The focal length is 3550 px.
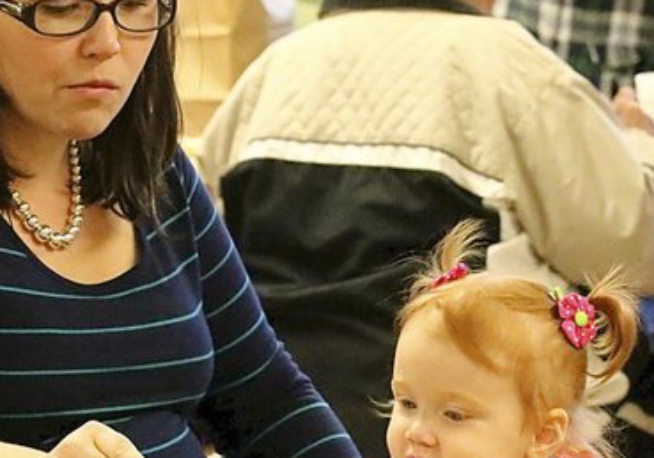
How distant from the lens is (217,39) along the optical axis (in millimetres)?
6539

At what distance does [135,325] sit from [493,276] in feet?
1.45

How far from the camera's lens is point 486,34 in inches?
197

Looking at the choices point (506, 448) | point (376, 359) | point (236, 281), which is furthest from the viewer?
point (376, 359)

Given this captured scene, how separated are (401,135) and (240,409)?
1.23m

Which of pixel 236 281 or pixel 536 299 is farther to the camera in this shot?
pixel 236 281

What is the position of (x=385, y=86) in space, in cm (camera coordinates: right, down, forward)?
(8, -20, 501)

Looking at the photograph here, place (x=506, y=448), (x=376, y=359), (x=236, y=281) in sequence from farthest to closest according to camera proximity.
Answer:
(x=376, y=359), (x=236, y=281), (x=506, y=448)

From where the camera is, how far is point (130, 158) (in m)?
3.61

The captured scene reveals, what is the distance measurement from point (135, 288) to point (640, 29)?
3.49m

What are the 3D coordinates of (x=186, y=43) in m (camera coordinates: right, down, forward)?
(-0.26, -0.34, 6.54)

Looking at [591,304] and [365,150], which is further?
[365,150]

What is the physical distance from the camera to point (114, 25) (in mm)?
3310

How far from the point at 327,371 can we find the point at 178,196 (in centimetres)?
129

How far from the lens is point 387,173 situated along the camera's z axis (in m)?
4.97

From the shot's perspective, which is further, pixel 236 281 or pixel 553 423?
pixel 236 281

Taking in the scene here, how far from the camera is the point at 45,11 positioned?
10.9ft

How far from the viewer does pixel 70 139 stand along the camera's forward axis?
3501mm

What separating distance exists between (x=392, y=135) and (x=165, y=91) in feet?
4.18

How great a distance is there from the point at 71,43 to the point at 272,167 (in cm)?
181

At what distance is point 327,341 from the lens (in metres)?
4.98

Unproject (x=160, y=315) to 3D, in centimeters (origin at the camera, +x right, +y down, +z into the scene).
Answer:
(-17, 9, 354)

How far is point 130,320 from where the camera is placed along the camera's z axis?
11.4 ft
